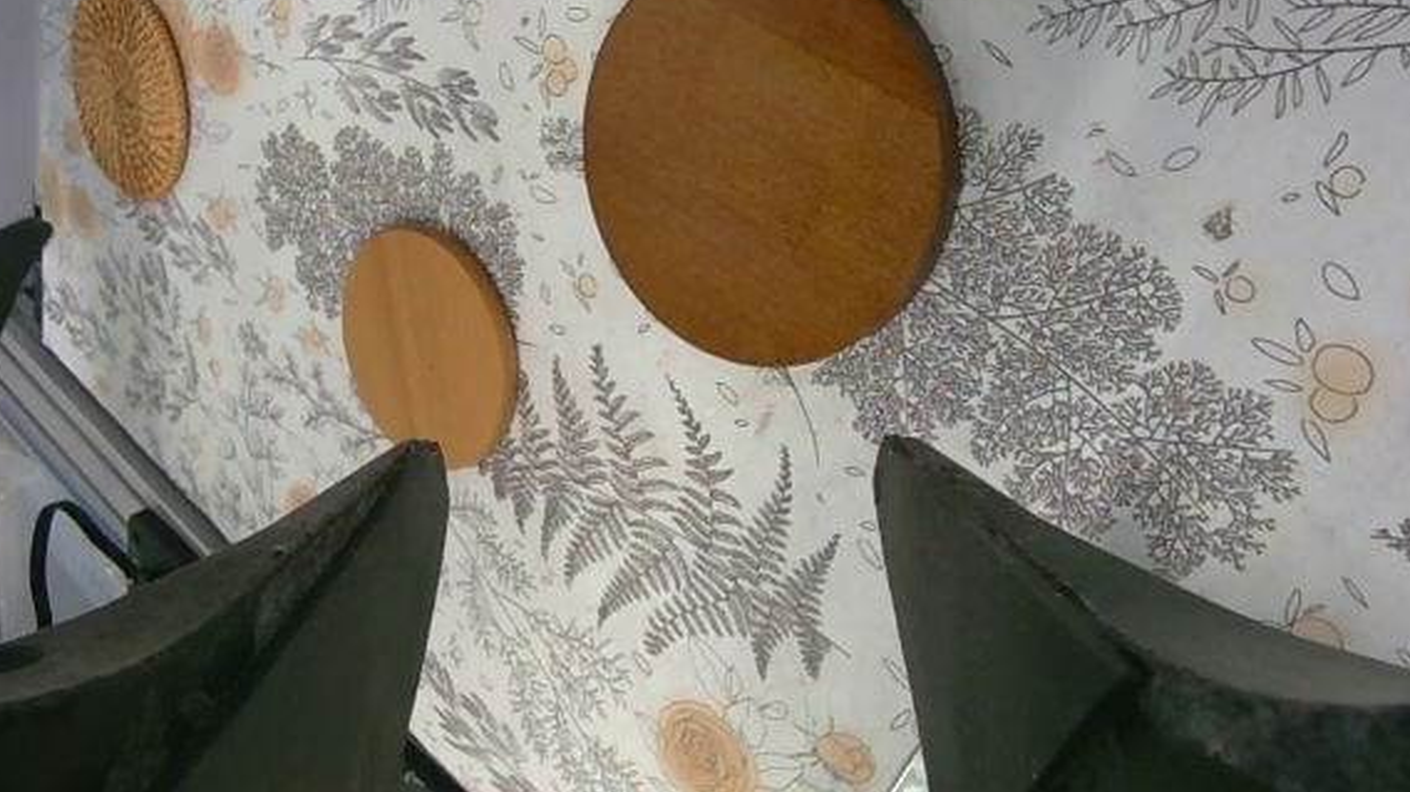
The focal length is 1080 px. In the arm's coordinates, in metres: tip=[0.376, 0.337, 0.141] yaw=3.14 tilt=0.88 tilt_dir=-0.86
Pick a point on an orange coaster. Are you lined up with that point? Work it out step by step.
Orange coaster: pixel (425, 316)
Spot straight below the gripper: (1021, 292)
Offset right in the picture ≈ -0.208 m
Offset up in the picture ≈ -0.034 m
Picture right, in the arm's axes = (cos(yaw), sin(yaw)) = (cos(3.14), sin(3.14)) = (-1.000, 0.002)
Picture up, in the arm's axes = (-sin(yaw), cos(yaw)) = (-0.002, -1.000)
Move = offset right * picture right + offset up * picture up = -0.208 * (-1.000, 0.002) + (-0.034) * (-0.002, -1.000) = (0.208, 0.034) m
New position = tip + move = (0.376, 0.337) + (0.208, 0.034) = (0.584, 0.371) m
Distance to move = sqrt(0.208^2 + 0.034^2) = 0.211 m
Lined up (within 0.02 m)? 0.211 >= 0.02, so no
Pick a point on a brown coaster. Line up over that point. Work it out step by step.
Brown coaster: pixel (768, 137)
Spot straight below the gripper: (1021, 292)
Offset right in the picture ≈ -0.062 m
Offset up in the picture ≈ 0.034 m
Picture right, in the arm's axes = (cos(yaw), sin(yaw)) = (cos(3.14), sin(3.14)) = (-1.000, 0.002)
Picture up, in the arm's axes = (-sin(yaw), cos(yaw)) = (-0.002, -1.000)
Move = offset right * picture right + offset up * picture up = -0.062 * (-1.000, 0.002) + 0.034 * (-0.002, -1.000) = (0.062, -0.034) m
New position = tip + move = (0.376, 0.337) + (0.062, -0.034) = (0.438, 0.303) m
Distance to move = sqrt(0.062^2 + (-0.034)^2) = 0.071 m
Lined up already (within 0.02 m)? 0.071 >= 0.02, so no
